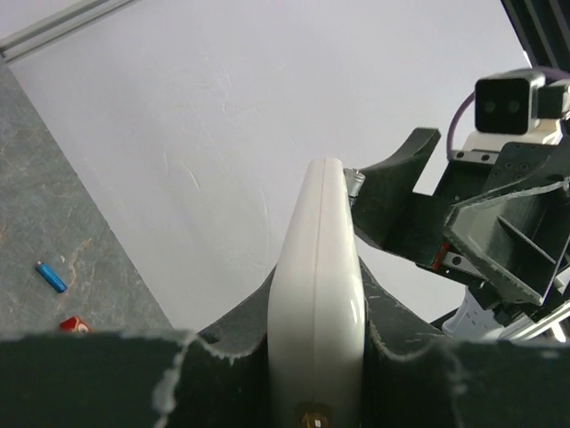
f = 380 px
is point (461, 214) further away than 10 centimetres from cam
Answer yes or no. yes
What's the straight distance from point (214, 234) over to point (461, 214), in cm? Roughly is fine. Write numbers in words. sixty-nine centimetres
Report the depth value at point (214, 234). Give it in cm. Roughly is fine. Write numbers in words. eighty-one centimetres
